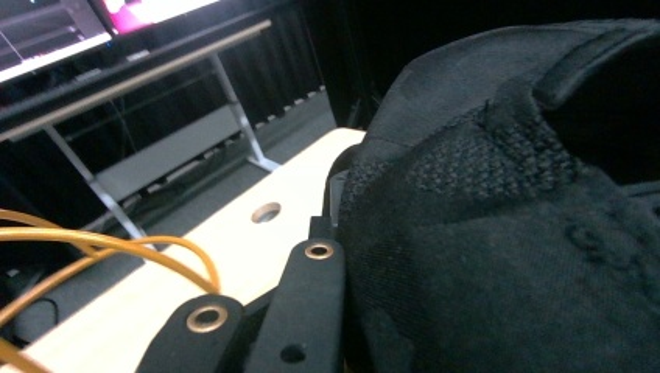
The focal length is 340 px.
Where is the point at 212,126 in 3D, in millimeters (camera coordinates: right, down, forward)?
(-601, -308, 1747)

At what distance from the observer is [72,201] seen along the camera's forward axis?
5.741 ft

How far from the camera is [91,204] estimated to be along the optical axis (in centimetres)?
180.5

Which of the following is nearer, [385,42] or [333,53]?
[385,42]

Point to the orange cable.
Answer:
(119, 244)

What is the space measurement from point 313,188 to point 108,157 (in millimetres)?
1609

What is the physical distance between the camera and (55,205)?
5.611ft

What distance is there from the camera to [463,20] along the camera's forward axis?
1051mm

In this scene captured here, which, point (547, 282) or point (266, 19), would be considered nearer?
point (547, 282)

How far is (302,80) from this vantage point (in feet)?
8.317

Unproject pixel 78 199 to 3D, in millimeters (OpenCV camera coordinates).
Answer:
(-1320, 73, 1766)

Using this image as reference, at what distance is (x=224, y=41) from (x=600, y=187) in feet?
4.140

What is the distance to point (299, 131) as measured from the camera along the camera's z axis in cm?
221.3

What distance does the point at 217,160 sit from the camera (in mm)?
2171

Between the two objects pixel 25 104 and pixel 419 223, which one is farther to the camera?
pixel 25 104

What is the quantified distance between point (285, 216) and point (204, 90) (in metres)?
1.675

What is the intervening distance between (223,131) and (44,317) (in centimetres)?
112.3

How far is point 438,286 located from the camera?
0.200ft
